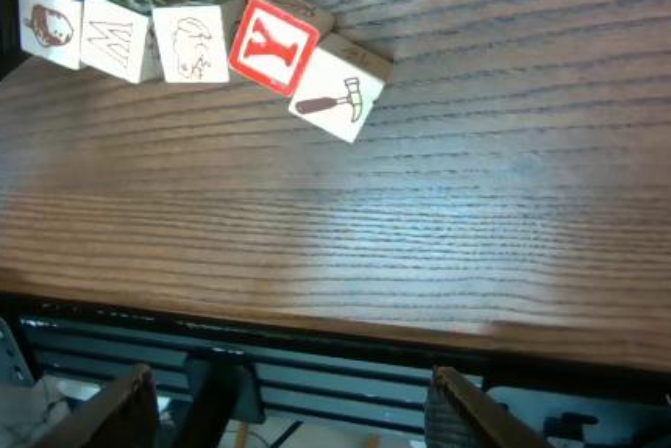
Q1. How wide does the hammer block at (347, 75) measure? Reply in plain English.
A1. roughly 2.9 centimetres

